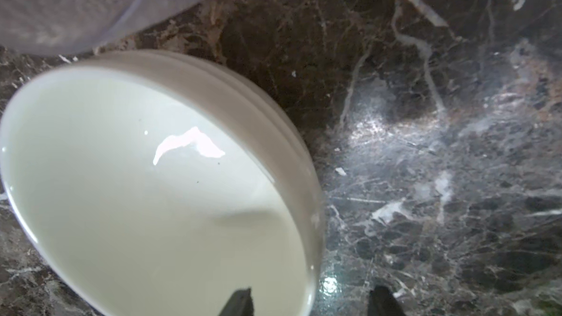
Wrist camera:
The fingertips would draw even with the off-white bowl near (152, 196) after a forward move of 62 mm.
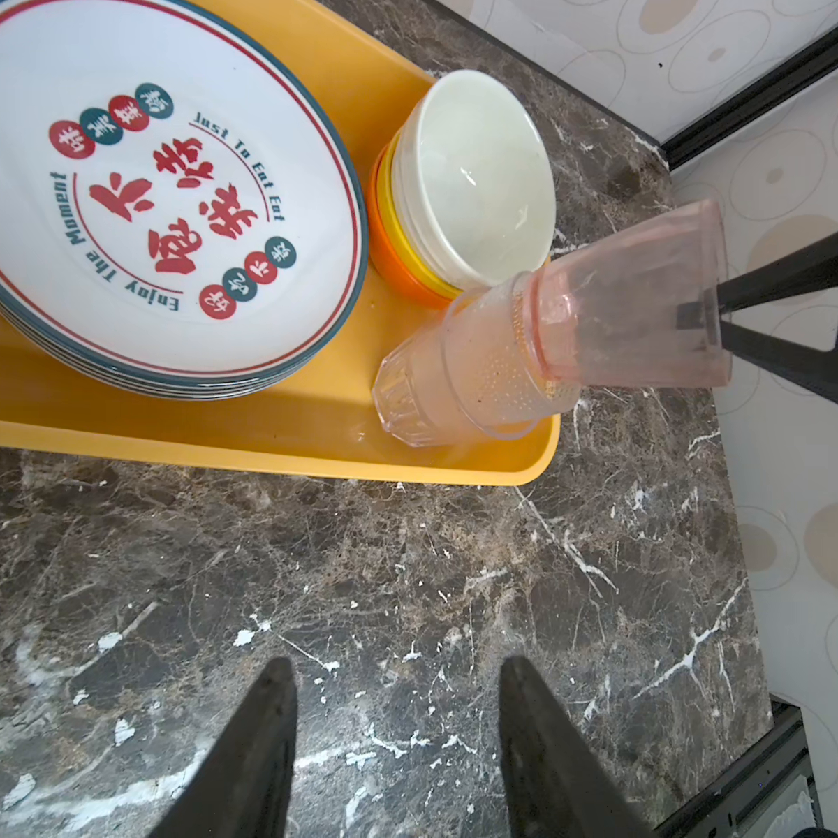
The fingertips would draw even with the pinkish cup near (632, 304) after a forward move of 134 mm.
